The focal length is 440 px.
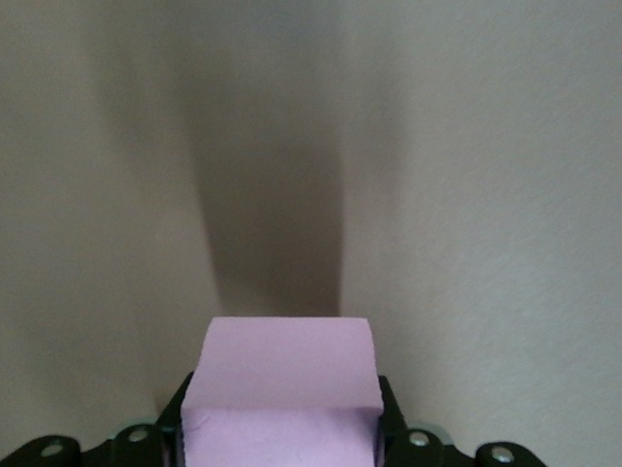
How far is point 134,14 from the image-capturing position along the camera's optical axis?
0.210 meters

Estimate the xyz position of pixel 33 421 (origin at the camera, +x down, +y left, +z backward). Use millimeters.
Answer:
(128, 188, -297)

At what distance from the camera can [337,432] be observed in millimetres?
122

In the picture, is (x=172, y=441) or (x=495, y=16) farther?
(x=495, y=16)

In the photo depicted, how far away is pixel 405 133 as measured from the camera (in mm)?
202

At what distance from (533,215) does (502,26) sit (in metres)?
0.083

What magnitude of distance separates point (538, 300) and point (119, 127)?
8.92 inches

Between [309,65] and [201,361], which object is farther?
[309,65]

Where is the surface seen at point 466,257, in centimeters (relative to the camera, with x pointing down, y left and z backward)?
(1.2, -7.5, -21.3)

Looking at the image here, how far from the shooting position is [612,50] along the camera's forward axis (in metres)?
0.179

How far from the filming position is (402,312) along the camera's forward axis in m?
0.227

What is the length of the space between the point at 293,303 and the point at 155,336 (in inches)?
3.48

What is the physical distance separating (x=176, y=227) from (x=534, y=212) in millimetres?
179

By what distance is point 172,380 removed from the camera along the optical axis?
0.266 meters

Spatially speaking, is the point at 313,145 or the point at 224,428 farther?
the point at 313,145

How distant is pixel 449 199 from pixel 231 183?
10.7cm

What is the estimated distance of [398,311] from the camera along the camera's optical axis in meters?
0.227

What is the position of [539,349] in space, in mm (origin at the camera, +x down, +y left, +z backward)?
(59, -115, -219)

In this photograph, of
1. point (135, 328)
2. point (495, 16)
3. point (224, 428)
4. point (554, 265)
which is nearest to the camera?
point (224, 428)

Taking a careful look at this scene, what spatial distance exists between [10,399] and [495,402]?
0.308 meters

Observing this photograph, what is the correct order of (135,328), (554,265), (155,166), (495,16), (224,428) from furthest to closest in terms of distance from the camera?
(135,328) → (155,166) → (554,265) → (495,16) → (224,428)

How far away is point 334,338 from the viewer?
0.498 ft

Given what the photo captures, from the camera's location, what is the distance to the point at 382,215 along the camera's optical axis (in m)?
0.215
